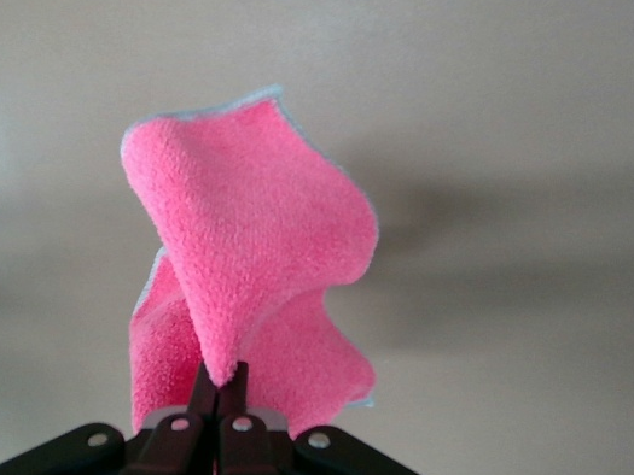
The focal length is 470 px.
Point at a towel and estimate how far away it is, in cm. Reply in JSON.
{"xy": [262, 223], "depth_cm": 16.5}
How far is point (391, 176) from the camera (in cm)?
39.9
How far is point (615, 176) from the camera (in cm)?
35.3
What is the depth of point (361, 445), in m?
0.108
